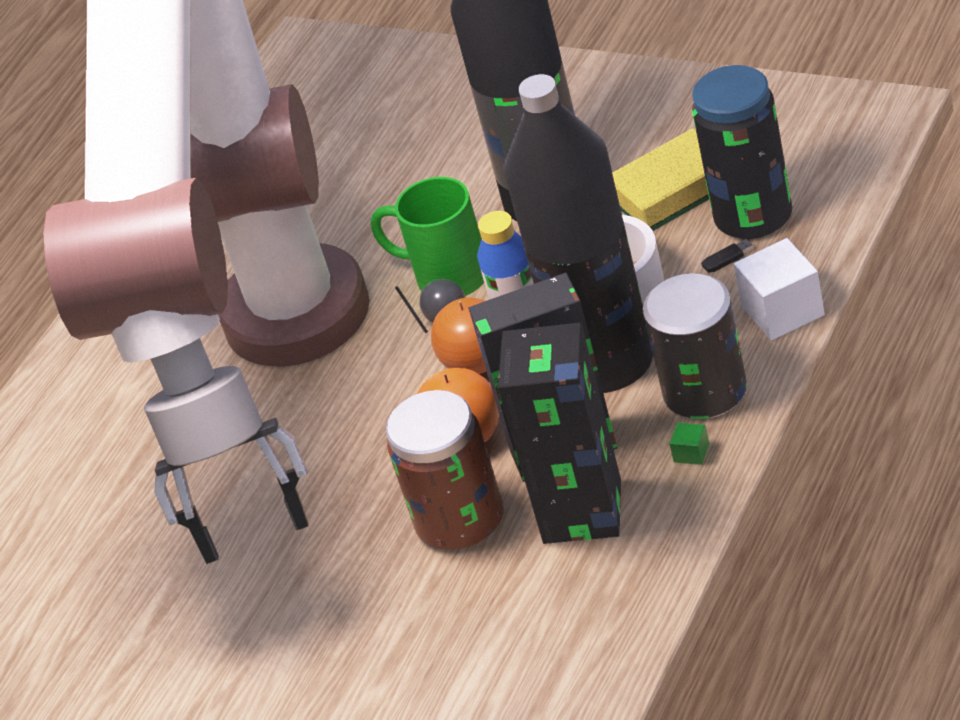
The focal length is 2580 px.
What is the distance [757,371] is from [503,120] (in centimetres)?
34.1

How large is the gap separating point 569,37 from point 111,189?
1.81 metres

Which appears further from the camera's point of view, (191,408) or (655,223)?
(655,223)

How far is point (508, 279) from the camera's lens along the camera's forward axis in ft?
7.56

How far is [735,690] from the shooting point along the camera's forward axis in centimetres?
280.3

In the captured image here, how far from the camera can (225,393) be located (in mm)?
2016

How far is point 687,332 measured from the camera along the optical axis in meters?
2.15

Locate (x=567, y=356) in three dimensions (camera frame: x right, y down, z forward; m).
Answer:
(0.069, -0.003, 2.039)

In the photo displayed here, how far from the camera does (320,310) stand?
93.63 inches

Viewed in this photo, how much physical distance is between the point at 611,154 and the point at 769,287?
32.3 cm

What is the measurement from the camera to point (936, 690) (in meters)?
2.75

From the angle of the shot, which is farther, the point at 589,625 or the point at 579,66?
the point at 579,66

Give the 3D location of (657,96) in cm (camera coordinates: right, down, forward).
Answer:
(17.6, -26.1, 255.9)

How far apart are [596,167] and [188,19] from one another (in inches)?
13.90

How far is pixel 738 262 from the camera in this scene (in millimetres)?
2275

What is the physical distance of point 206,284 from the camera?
1.98 metres

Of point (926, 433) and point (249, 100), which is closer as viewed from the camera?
point (249, 100)

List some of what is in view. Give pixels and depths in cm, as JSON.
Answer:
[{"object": "can", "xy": [695, 346], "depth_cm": 215.8}, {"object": "block", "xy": [689, 443], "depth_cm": 216.9}]
